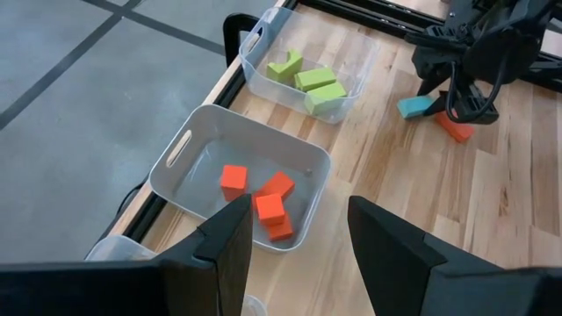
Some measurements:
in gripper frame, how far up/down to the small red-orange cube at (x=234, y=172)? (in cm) down by 8.0
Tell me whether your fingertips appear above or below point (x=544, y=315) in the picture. above
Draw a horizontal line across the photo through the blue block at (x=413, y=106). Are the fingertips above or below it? below
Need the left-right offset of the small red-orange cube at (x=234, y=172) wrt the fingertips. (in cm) left by 7.1
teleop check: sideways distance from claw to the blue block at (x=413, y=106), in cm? right by 20.9
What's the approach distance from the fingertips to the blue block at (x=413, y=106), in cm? 38.7
